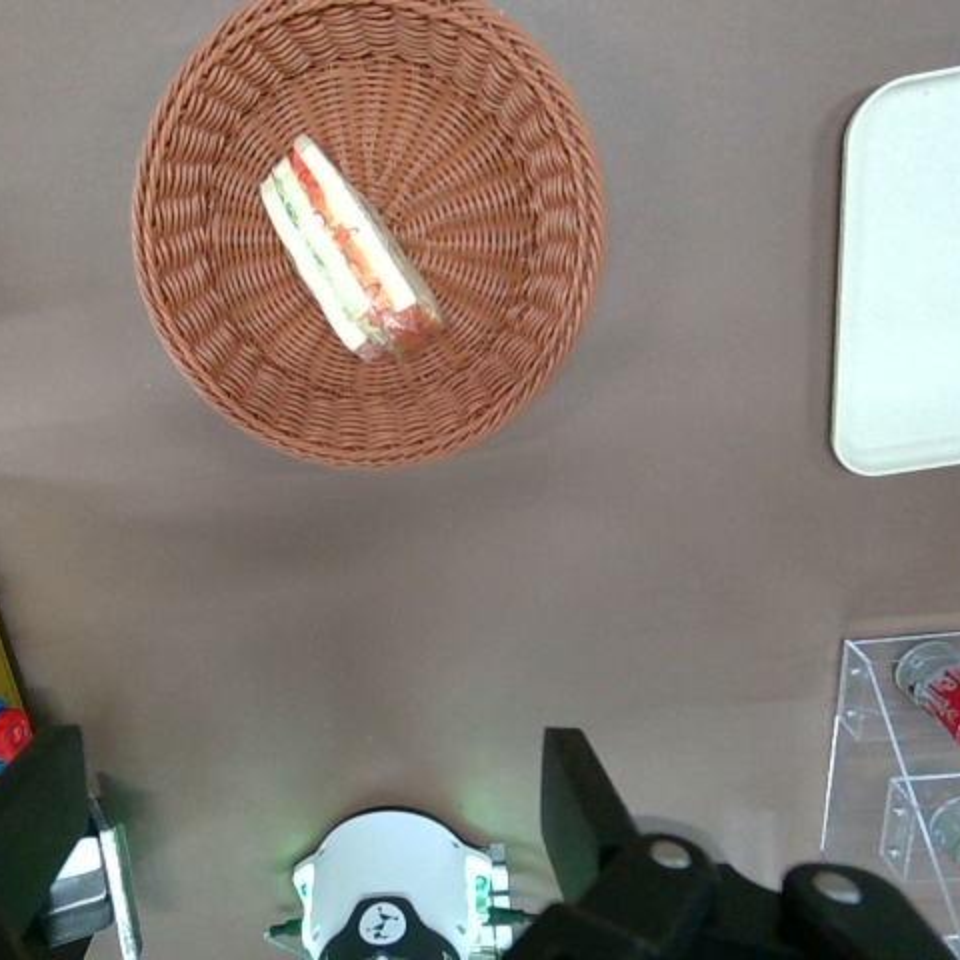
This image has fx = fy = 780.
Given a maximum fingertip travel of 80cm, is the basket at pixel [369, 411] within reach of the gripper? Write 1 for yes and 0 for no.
1
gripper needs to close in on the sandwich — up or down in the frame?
Up.
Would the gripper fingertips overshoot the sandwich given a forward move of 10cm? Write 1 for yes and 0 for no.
0
